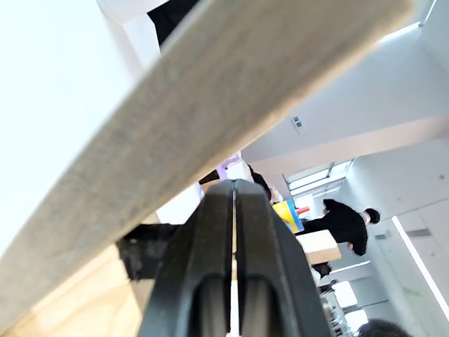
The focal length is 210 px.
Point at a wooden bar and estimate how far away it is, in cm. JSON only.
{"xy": [211, 99], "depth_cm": 5.4}
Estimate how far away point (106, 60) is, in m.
0.324
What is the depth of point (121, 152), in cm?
6.2
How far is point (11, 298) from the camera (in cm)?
10.7
